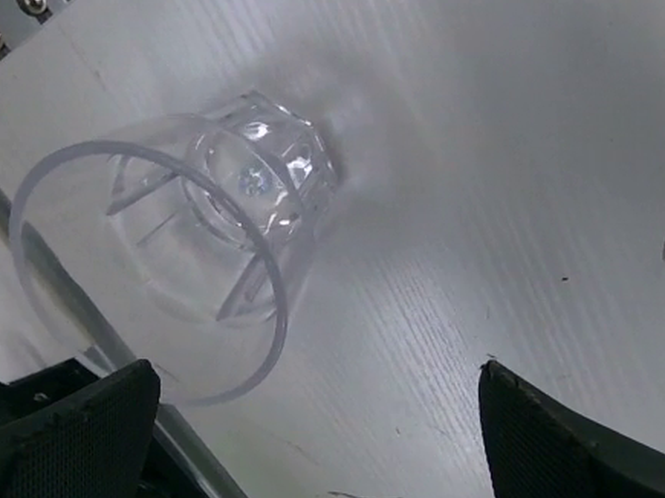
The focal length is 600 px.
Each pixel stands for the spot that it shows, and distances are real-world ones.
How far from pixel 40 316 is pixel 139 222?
8.0cm

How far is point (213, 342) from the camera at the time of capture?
288 mm

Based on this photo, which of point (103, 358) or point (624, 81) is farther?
point (103, 358)

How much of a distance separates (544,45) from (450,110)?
36mm

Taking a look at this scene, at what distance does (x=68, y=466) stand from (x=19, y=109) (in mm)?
203

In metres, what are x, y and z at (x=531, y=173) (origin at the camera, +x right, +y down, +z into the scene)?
(0.070, -0.026, 0.213)

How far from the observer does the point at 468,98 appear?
20.7cm

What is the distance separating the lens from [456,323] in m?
0.248

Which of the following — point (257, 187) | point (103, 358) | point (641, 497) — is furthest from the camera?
point (103, 358)

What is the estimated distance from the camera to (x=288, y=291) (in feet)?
0.859

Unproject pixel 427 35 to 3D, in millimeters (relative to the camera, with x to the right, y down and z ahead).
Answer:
(31, -69, 202)

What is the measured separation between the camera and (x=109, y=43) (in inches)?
9.14

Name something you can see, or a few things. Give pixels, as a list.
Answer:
- clear cup (178, 243)

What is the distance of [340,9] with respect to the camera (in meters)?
0.205

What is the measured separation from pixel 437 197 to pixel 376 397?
0.104 metres

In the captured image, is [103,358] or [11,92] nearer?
[11,92]

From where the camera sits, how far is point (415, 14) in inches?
7.88

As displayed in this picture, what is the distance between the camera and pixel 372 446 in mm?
292
